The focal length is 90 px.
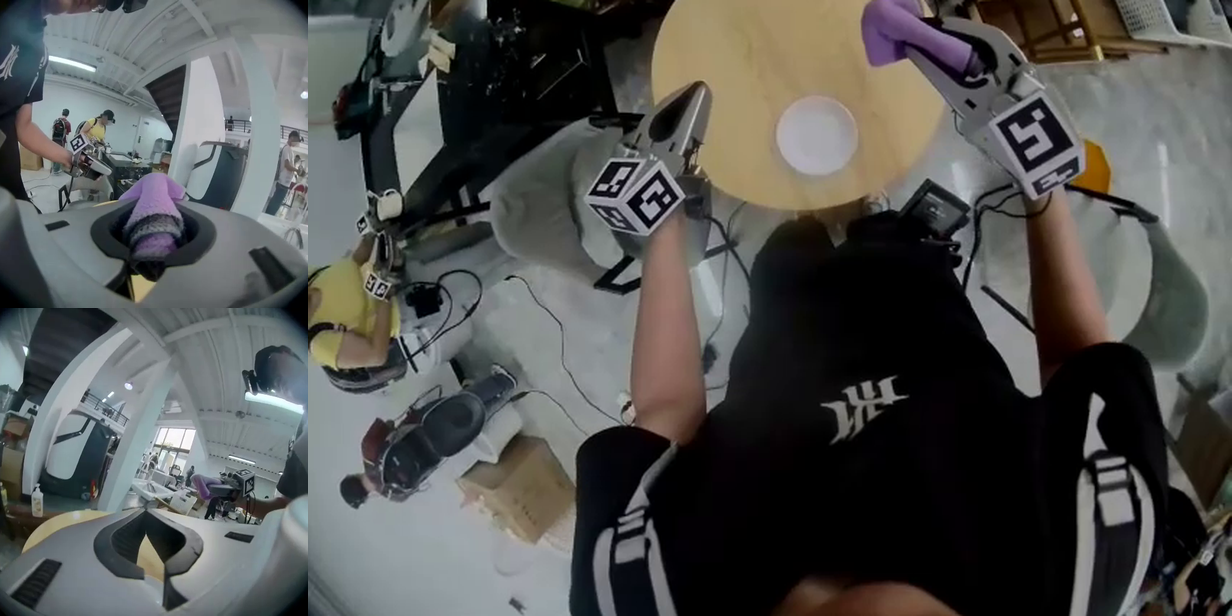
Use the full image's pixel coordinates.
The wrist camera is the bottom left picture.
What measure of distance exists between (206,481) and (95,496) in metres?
1.309

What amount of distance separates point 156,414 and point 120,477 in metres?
0.769

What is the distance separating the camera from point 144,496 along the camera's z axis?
30.68 inches

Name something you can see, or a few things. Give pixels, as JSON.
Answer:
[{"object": "soap bottle", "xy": [37, 501]}]

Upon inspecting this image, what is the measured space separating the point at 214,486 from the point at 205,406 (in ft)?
8.145

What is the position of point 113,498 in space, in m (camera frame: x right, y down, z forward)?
(-0.395, 0.366, 0.816)

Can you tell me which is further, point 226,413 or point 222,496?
point 226,413

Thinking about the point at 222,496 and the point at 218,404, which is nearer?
the point at 222,496

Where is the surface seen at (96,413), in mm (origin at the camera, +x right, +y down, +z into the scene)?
(-3594, -3148, 4702)

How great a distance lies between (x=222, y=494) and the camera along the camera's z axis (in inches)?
9.74

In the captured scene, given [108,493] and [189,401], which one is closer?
[108,493]

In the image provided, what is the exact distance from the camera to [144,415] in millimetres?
838

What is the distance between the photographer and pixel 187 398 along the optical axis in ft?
5.473

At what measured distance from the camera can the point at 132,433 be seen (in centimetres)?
77.9

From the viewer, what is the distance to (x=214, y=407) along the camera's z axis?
70.37 inches

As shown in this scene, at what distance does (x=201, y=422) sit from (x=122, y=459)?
2581 mm

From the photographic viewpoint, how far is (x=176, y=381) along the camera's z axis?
52.20 inches

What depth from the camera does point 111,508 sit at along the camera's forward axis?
81.7 cm
